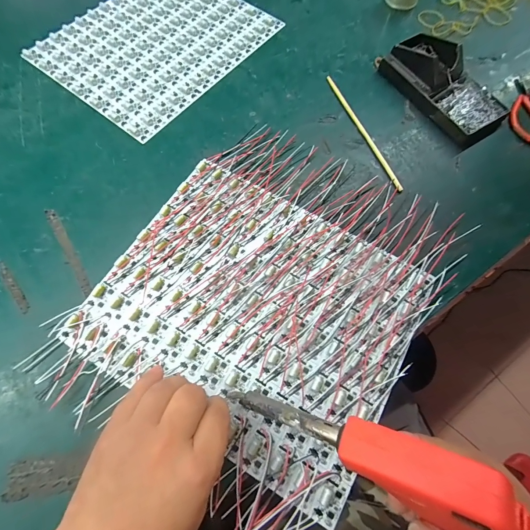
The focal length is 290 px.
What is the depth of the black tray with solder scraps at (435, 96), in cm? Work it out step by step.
Edge pixels: (401, 41), (496, 129)
Actual size ≈ 16.4 cm
Apparent size = √((496 - 401)² + (129 - 41)²) = 129 px
Distance from the camera = focal length × actual size / apparent size = 290 × 16.4 / 129 = 36.9 cm
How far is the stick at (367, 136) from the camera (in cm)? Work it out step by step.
Edge pixels: (327, 76), (401, 192)
Actual size ≈ 17.2 cm
Apparent size = √((401 - 327)² + (192 - 76)²) = 138 px
Distance from the camera = focal length × actual size / apparent size = 290 × 17.2 / 138 = 36.1 cm
